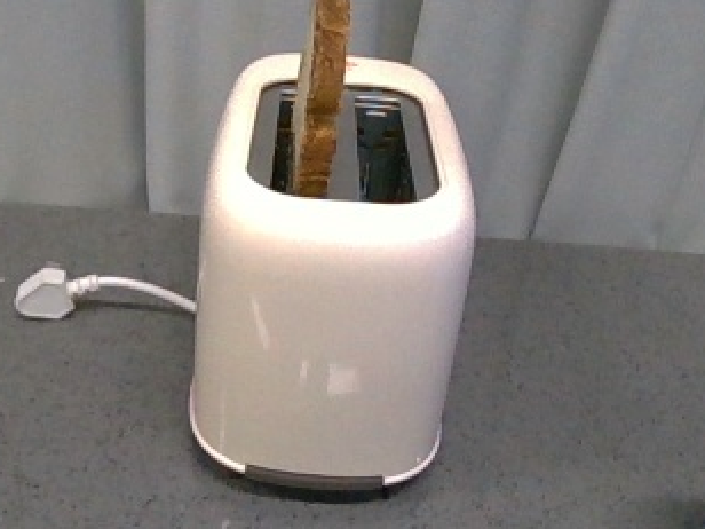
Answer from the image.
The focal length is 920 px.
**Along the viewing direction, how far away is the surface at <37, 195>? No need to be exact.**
The depth is 0.72m.

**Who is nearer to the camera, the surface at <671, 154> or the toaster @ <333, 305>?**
The closer one is the toaster @ <333, 305>.

